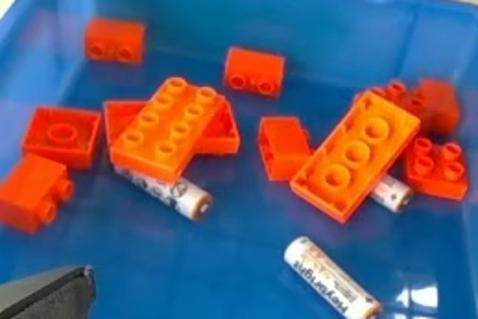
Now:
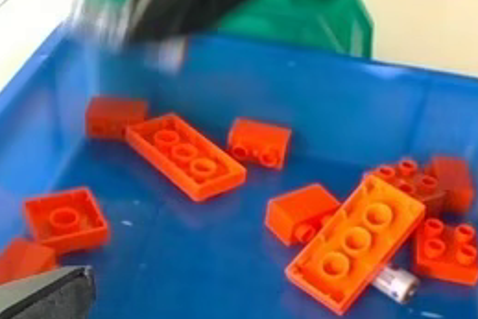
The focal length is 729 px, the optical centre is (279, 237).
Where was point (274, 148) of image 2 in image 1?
[270, 76]
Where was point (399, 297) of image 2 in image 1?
[394, 207]
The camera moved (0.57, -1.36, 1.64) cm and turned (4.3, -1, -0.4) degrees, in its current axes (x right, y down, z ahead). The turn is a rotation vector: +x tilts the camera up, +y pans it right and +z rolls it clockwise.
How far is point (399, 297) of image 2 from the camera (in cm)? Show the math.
In image 1: (394, 207)
Lens distortion: small
Without the rotation = (394, 207) rotated by (-4.3, 1, 0.4) degrees = (407, 263)
Disparity in y = 263 - 297 = -34 px
Pixels from centre = 263 - 237 = 26 px
Depth = (focal length · move down - pixels from centre · move ahead) / disparity = (729 · (-1.36) - 26 · 1.64) / (-34) = (-991.44 - 42.64) / (-34) = -1034.08 / (-34) = 30.4 cm
